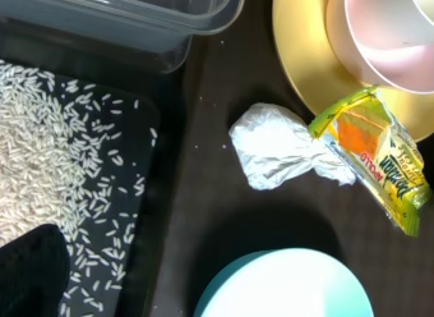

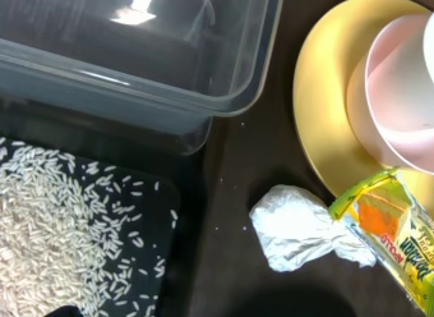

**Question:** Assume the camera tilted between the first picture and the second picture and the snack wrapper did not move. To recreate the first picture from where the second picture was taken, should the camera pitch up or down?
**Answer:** down

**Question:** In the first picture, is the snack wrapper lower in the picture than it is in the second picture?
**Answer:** no

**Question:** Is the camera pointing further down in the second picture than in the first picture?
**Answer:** no

